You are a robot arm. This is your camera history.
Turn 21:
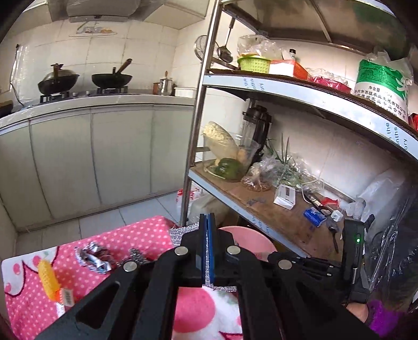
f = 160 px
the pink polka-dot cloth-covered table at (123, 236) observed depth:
326 mm.
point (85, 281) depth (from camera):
198 mm.
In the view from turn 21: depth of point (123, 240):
317 mm.
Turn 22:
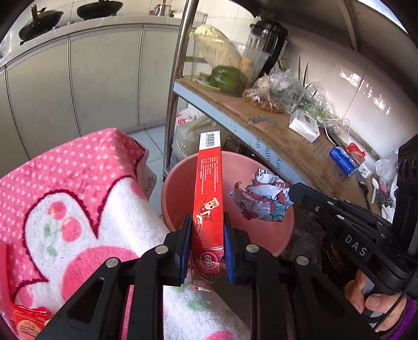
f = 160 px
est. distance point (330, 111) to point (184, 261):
620 mm.
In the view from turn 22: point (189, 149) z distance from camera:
538 mm.
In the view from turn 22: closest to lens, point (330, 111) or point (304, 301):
Point (304, 301).
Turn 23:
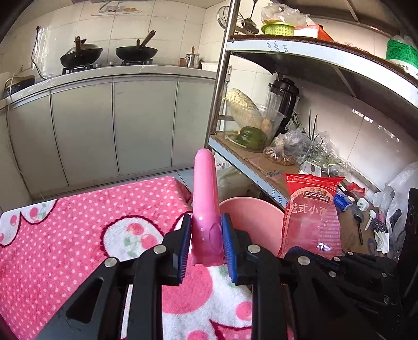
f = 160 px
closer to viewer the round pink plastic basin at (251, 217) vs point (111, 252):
Point (111, 252).
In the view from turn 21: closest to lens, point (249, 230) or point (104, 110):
Point (249, 230).
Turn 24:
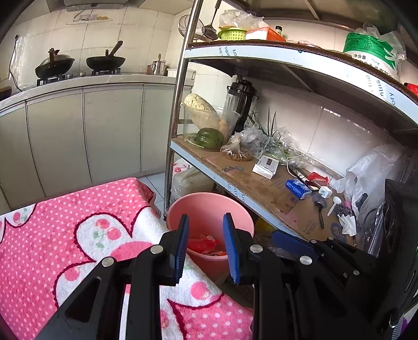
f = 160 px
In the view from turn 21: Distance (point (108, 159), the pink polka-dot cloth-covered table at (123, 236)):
708 mm.
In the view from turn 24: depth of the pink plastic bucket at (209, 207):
501 mm.
